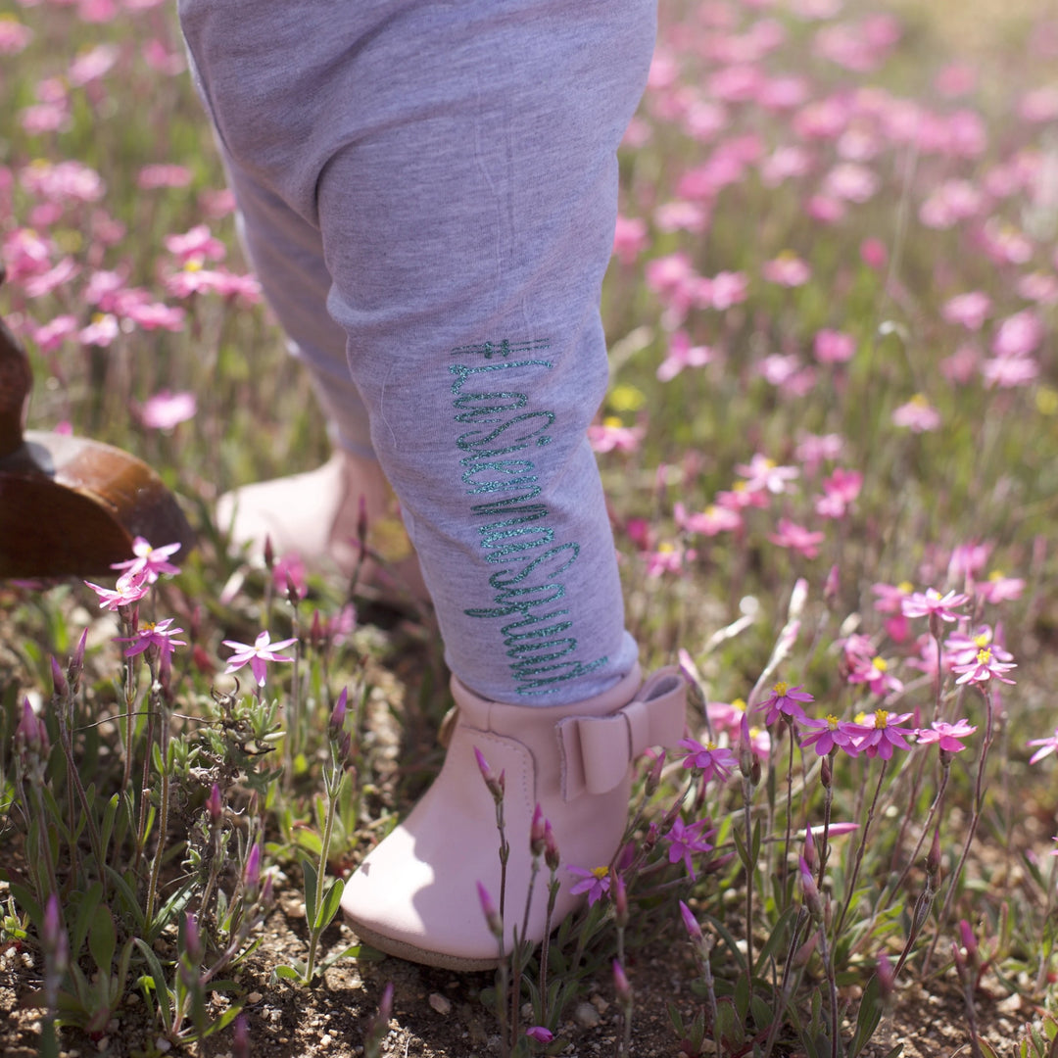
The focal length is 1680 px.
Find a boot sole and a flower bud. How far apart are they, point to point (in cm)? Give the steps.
Boot sole: at (418, 951), depth ≈ 50.2 cm
Flower bud: at (77, 663), depth ≈ 46.1 cm
Difference in the image plane ≈ 12.8 cm
Depth difference = 50.2 - 46.1 = 4.1 cm
Distance = √(difference in the image plane² + depth difference²) = √(12.8² + 4.1²) = 13.4 cm
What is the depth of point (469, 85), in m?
0.446
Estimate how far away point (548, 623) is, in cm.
49.7
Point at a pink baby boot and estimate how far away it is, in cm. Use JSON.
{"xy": [465, 833], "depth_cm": 51.9}
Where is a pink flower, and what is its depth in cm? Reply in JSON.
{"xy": [256, 655], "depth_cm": 48.2}
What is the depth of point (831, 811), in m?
0.587
